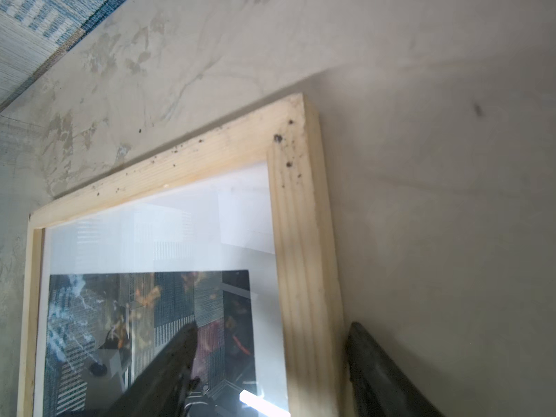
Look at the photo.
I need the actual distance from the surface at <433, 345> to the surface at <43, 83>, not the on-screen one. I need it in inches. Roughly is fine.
My estimate is 20 inches.

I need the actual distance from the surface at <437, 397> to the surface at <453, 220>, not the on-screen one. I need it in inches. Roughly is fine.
My estimate is 2 inches.

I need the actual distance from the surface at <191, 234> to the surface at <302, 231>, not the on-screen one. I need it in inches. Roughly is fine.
My estimate is 3 inches.

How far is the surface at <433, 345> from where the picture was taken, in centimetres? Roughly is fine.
The depth is 9 centimetres.

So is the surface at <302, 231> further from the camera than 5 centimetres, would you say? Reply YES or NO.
YES.

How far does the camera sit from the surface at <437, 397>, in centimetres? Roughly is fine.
Looks like 9 centimetres.

